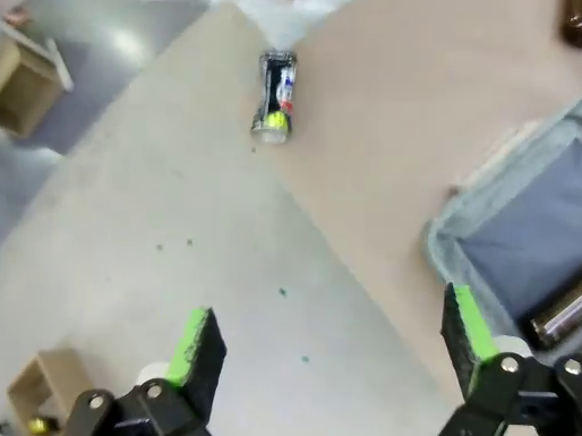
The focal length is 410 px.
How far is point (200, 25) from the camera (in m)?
1.733
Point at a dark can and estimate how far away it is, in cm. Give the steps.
Location: (277, 93)
Endpoints: (270, 141), (279, 50)
Apparent span = √((279 - 270)² + (141 - 50)²) = 91 px
True span ≈ 11.9 cm
Depth = focal length · true span / apparent span = 410 · 11.9 / 91 = 53.6 cm
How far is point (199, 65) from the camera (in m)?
1.688
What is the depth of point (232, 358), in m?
1.420
